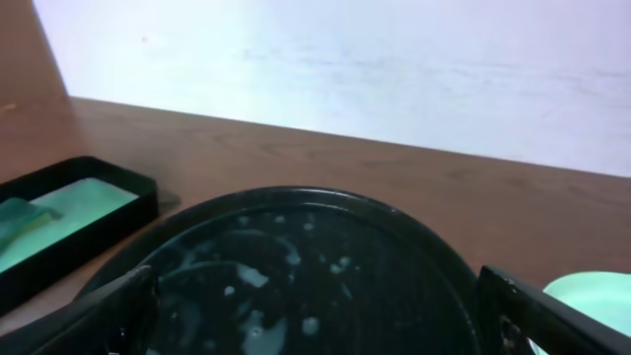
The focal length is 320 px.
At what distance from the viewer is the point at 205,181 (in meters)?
0.49

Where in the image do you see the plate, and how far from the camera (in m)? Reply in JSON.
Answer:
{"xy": [592, 295], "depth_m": 0.281}

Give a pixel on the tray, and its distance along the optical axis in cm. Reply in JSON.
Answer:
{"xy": [295, 266], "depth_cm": 32.8}

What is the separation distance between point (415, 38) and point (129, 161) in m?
0.53

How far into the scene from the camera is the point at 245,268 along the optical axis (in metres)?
0.33

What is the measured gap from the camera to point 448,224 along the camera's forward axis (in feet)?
1.29

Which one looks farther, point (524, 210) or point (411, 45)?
point (411, 45)

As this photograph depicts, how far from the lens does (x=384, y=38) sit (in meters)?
0.54

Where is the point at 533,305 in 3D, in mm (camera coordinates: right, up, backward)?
(49, -29, -71)

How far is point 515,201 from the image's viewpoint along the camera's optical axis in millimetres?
435

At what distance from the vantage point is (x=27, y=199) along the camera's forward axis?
1.395 feet

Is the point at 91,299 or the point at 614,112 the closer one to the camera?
the point at 91,299

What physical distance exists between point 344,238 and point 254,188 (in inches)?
5.54

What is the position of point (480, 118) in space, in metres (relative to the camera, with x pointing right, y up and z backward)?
(0.283, 0.097, -0.536)

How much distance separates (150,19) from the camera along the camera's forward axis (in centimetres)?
69.6

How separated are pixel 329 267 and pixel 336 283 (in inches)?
0.83

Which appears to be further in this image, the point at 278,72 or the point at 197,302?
the point at 278,72

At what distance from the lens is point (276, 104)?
2.210ft

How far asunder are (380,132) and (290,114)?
0.625 feet
